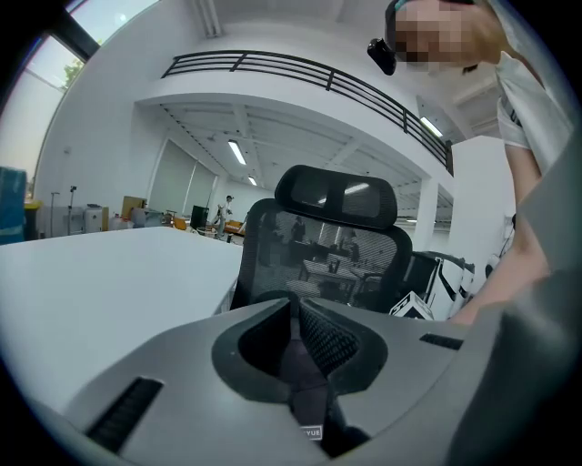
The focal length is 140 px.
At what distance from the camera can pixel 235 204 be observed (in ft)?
17.32

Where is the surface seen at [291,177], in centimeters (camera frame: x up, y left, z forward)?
(16.7, 0.0, 40.7)

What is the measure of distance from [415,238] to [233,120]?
12.779 feet

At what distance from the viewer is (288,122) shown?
194.8 centimetres

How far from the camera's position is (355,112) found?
1.37 metres

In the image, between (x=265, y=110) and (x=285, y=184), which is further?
(x=265, y=110)

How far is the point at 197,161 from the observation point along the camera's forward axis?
3.64 metres

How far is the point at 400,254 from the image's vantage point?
1.108ft

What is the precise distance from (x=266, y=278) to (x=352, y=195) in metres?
0.36

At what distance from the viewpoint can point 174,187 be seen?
3.10 metres

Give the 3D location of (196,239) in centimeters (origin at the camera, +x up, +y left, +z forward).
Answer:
(-4.1, 50.6, 65.3)

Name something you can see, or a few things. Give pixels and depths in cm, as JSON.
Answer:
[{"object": "chair", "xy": [327, 245], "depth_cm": 41.0}]

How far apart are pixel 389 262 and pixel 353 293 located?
5.61 inches

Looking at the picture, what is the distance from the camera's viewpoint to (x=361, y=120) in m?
1.39

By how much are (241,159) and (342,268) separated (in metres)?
3.71

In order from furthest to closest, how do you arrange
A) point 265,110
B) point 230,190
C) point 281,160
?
point 230,190 > point 281,160 > point 265,110

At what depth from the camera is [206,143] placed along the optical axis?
10.385ft

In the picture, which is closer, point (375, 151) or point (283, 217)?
point (283, 217)
